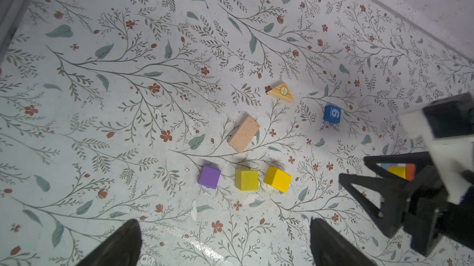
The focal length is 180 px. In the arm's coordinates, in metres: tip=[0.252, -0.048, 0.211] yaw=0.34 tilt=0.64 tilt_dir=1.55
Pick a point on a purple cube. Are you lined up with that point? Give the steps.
Purple cube: at (209, 174)
Where the gripper would land if lowered straight down: (192, 177)
Error right in the image ~ 0.025 m
Error up in the image ~ 0.005 m
Image right, in the arm's axes = (cos(yaw), sin(yaw)) = (cos(0.34), sin(0.34)) = (0.943, 0.333)
Image up, in the arm's axes = (-sin(yaw), cos(yaw)) = (-0.333, 0.943)
Move = error right * image right + error up * image up = 0.025 * (0.943, 0.333) + 0.005 * (-0.333, 0.943) = (0.022, 0.013) m
Target = tip + move = (0.252, -0.048) + (0.022, 0.013) = (0.274, -0.035) m
Distance to move = sqrt(0.022**2 + 0.013**2) = 0.026 m
Lined up (within 0.02 m)? 0.026 >= 0.02, so no
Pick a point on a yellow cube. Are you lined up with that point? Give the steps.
Yellow cube: at (277, 178)
Where the gripper would land if lowered straight down: (192, 177)
Error right in the image ~ 0.140 m
Error up in the image ~ -0.005 m
Image right, in the arm's axes = (cos(yaw), sin(yaw)) = (cos(0.34), sin(0.34)) = (0.943, 0.333)
Image up, in the arm's axes = (-sin(yaw), cos(yaw)) = (-0.333, 0.943)
Move = error right * image right + error up * image up = 0.140 * (0.943, 0.333) + (-0.005) * (-0.333, 0.943) = (0.134, 0.042) m
Target = tip + move = (0.252, -0.048) + (0.134, 0.042) = (0.386, -0.006) m
Distance to move = sqrt(0.134**2 + 0.042**2) = 0.140 m
Lined up (within 0.02 m)? 0.140 >= 0.02, so no
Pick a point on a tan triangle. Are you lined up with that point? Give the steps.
Tan triangle: at (280, 92)
Where the gripper would land if lowered straight down: (192, 177)
Error right in the image ~ 0.163 m
Error up in the image ~ 0.145 m
Image right, in the arm's axes = (cos(yaw), sin(yaw)) = (cos(0.34), sin(0.34)) = (0.943, 0.333)
Image up, in the arm's axes = (-sin(yaw), cos(yaw)) = (-0.333, 0.943)
Move = error right * image right + error up * image up = 0.163 * (0.943, 0.333) + 0.145 * (-0.333, 0.943) = (0.105, 0.191) m
Target = tip + move = (0.252, -0.048) + (0.105, 0.191) = (0.357, 0.143) m
Distance to move = sqrt(0.105**2 + 0.191**2) = 0.218 m
Lined up (within 0.02 m)? 0.218 >= 0.02, so no
